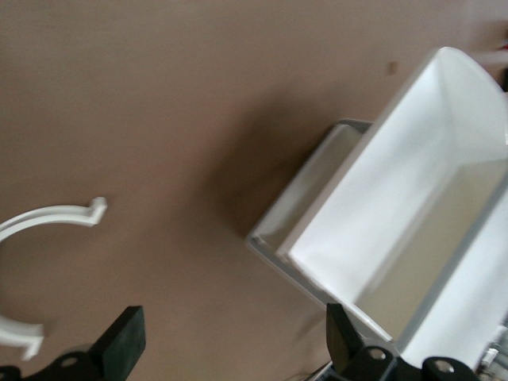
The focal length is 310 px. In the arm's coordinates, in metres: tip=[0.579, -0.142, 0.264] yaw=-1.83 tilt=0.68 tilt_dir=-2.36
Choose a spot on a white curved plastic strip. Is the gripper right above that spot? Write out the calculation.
White curved plastic strip: at (17, 333)
Where the gripper would land: (119, 174)
Error right in the picture ≈ -0.142 m
Error up in the picture ≈ -0.154 m
Picture right, in the arm's axes = (cos(yaw), sin(yaw)) = (cos(-1.83), sin(-1.83)) = (-0.256, -0.967)
Picture up, in the arm's axes = (-sin(yaw), cos(yaw)) = (0.967, -0.256)
Move = error right × picture right + error up × picture up = -0.142 × (-0.256, -0.967) + (-0.154) × (0.967, -0.256) = (-0.113, 0.177) m
Target = tip + move = (0.579, -0.142) + (-0.113, 0.177) = (0.466, 0.035) m
Length of the move = √((-0.113)² + 0.177²) = 0.210 m
Lined up (within 0.02 m)? 0.210 ≥ 0.02, so no
